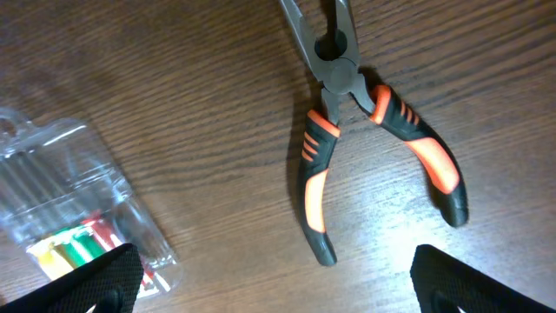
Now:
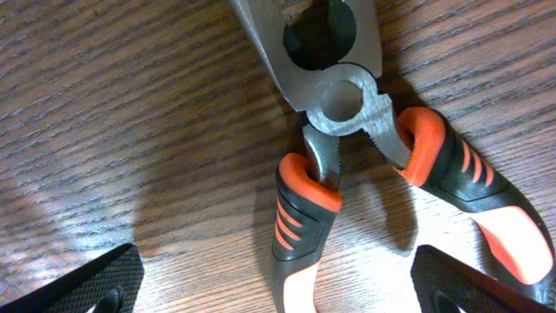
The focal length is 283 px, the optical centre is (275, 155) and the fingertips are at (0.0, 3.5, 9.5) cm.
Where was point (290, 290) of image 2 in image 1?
[309, 190]
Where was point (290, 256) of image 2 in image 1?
[311, 165]
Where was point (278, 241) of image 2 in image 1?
[304, 158]
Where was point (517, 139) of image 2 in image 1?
[438, 109]
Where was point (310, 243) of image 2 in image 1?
[322, 156]
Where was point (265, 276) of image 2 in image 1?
[291, 196]
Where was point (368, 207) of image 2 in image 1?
[356, 148]
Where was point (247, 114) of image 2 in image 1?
[290, 87]
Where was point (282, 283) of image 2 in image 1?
[305, 184]
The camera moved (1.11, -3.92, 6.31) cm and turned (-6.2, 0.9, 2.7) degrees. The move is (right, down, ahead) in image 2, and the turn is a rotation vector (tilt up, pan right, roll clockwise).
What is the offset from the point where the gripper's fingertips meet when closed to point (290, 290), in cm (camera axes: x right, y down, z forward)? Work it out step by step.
In image 1: (309, 190)
Lens distortion: small
Without the rotation = (309, 190) rotated by (6.2, -0.9, -2.7) degrees = (305, 158)
Shift in y = 158 - 290 = -132 px
Pixels from centre = 158 - 155 = 3 px
Depth = (focal length * move down - pixels from centre * move ahead) / shift = (283 * (-3.92) - 3 * 6.31) / (-132) = (-1109.36 - 18.93) / (-132) = -1128.29 / (-132) = 8.5 cm
Right of the camera = (x - centre x) * depth / focal length = (290 - 275) * 8.5 / 283 = 0.5 cm
Down from the camera = (y - centre y) * depth / focal length = (290 - 155) * 8.5 / 283 = 4.1 cm
Offset = (right, down, depth) - fingertips = (0.5, 4.1, 8.5) - (0.0, 3.5, 9.5) = (0.5, 0.6, -1.0) cm
Between the fingers? yes
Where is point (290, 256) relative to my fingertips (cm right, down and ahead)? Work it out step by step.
In image 1: (311, 165)
Lens distortion: small
Without the rotation = (311, 165) rotated by (6.2, -0.9, -2.7) degrees = (306, 133)
Shift in y = 133 - 256 = -123 px
Pixels from centre = 133 - 155 = -22 px
Depth = (focal length * move down - pixels from centre * move ahead) / shift = (283 * (-3.92) - (-22) * 6.31) / (-123) = (-1109.36 - (-138.82)) / (-123) = -970.54 / (-123) = 7.9 cm
Right of the camera = (x - centre x) * depth / focal length = (290 - 275) * 7.9 / 283 = 0.4 cm
Down from the camera = (y - centre y) * depth / focal length = (256 - 155) * 7.9 / 283 = 2.8 cm
Offset = (right, down, depth) - fingertips = (0.4, 2.8, 7.9) - (0.0, 3.5, 9.5) = (0.4, -0.7, -1.6) cm
Between the fingers? maybe
